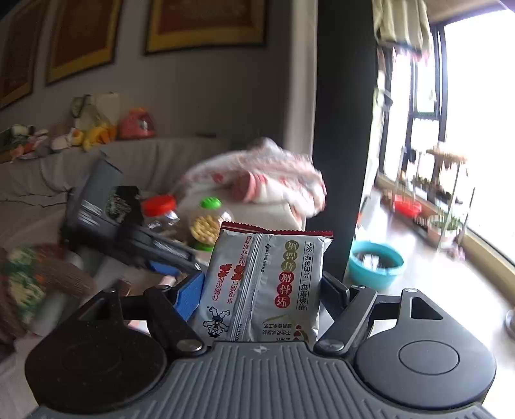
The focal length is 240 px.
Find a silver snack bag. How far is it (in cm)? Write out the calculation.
Position in the image: (264, 283)
Endpoints: (204, 283), (320, 294)
Span in pixels = √((320 − 204)² + (294 − 283)²) = 117 px
Real span ≈ 6.3 cm
Distance = focal length × real span / span in pixels = 240 × 6.3 / 117 = 12.9 cm
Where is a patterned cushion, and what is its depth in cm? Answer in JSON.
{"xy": [257, 180], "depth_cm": 47.3}
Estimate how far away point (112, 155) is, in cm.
104.5
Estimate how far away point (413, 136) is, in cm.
251.9
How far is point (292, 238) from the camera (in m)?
0.141
